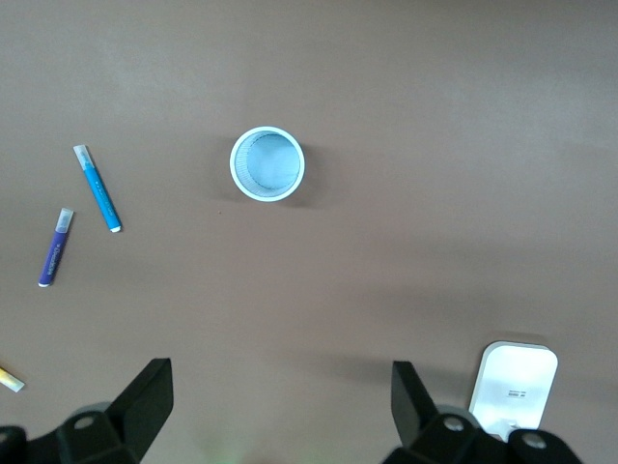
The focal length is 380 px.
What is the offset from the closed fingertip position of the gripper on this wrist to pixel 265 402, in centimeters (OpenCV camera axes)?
(-6.8, 23.0, 47.4)

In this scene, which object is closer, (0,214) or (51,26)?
(51,26)

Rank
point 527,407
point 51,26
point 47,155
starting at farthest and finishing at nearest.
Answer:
1. point 527,407
2. point 47,155
3. point 51,26

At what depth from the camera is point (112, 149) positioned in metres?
0.541

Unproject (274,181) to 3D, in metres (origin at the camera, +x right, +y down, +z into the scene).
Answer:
(-0.053, -0.076, 0.544)

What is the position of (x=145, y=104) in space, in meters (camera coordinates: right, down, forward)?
(-0.236, -0.183, 0.527)

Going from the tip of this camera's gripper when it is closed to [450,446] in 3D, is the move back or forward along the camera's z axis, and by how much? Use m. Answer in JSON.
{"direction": "back", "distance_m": 0.068}

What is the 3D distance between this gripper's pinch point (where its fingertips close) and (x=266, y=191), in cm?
36.5

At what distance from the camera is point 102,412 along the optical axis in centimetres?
11.5

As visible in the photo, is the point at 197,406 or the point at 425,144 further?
the point at 197,406

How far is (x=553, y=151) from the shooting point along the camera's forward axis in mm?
543

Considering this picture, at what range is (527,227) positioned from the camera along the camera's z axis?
0.569 metres

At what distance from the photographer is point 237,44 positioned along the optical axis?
20.06 inches

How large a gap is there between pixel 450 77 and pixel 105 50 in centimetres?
48.0

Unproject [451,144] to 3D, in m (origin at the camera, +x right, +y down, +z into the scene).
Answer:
(0.203, -0.129, 0.541)

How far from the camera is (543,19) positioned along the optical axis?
1.651ft

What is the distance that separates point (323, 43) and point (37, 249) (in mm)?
532

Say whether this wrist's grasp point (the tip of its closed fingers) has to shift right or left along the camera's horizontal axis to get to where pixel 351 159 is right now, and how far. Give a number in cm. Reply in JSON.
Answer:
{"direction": "right", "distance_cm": 6.9}

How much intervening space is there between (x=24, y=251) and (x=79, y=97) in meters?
0.257

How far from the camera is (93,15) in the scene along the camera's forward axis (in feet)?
1.644

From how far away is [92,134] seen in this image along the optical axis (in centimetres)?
53.7

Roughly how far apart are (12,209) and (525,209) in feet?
2.557

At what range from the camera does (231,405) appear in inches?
25.15

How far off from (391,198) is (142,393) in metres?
0.482

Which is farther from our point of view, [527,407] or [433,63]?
[527,407]

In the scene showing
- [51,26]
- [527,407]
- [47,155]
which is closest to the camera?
[51,26]

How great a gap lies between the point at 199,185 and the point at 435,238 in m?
0.366
